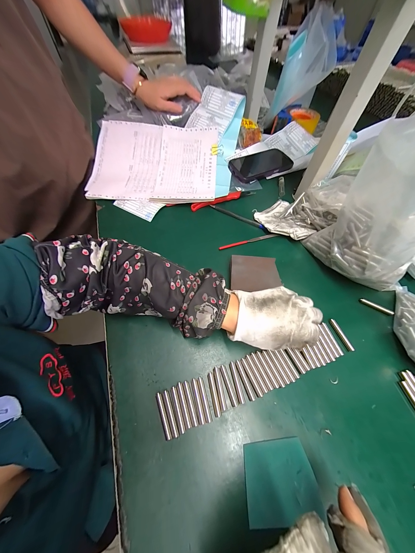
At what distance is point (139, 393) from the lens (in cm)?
24.4

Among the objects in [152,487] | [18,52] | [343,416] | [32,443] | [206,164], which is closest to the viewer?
[32,443]

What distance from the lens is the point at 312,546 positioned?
0.126 m

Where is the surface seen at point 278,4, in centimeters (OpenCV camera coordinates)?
(14.7, -56.1, 40.0)

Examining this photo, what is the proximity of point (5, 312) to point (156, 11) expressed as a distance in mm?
2246

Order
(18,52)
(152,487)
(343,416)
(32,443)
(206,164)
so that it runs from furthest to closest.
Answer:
1. (206,164)
2. (18,52)
3. (343,416)
4. (152,487)
5. (32,443)

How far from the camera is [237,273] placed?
1.031 feet

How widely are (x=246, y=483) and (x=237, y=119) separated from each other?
725mm

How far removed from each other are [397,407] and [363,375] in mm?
47

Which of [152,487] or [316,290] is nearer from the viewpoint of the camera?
[152,487]

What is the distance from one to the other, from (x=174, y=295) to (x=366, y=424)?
0.282 m

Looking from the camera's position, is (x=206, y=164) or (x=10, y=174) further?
(x=206, y=164)

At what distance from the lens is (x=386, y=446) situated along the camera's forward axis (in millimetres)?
228

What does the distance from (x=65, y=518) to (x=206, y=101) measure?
0.808 metres

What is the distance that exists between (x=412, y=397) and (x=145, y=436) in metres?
0.341

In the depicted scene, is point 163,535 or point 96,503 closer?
point 163,535

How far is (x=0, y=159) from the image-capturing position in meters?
0.293

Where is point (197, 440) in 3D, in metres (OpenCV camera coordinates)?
(-0.011, 0.188, 0.222)

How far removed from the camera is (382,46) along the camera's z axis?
0.245 meters

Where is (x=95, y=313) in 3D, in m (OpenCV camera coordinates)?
(-0.294, 0.097, 0.509)

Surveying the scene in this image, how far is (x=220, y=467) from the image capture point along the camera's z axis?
0.211 m

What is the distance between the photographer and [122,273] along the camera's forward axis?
9.16 inches

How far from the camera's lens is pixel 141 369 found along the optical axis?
26.0 cm
